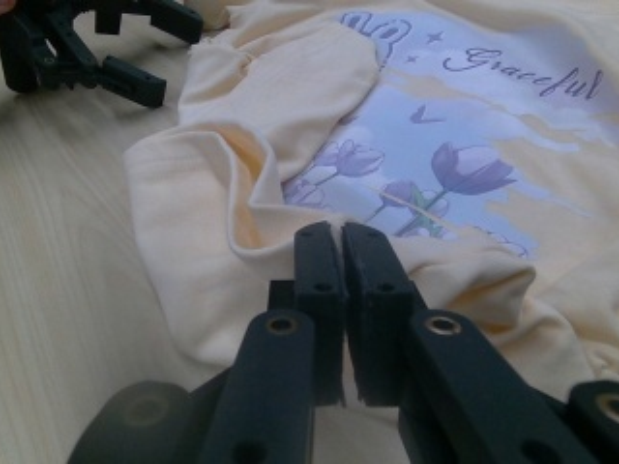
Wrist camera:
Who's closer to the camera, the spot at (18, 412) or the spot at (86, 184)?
The spot at (18, 412)
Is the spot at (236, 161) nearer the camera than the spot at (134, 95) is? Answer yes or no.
Yes
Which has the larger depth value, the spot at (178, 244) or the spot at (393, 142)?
The spot at (393, 142)
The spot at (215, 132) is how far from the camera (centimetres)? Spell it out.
Twenty centimetres
